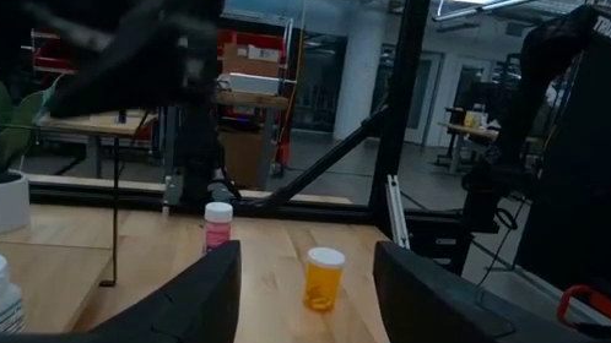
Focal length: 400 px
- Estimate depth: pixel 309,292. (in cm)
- around 47 cm
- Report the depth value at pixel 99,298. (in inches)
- around 17 in
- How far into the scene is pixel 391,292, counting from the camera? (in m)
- around 0.09 m
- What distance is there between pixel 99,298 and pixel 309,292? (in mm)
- around 244 mm
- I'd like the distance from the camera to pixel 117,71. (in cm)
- around 22 cm
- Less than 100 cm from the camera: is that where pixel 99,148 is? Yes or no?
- no
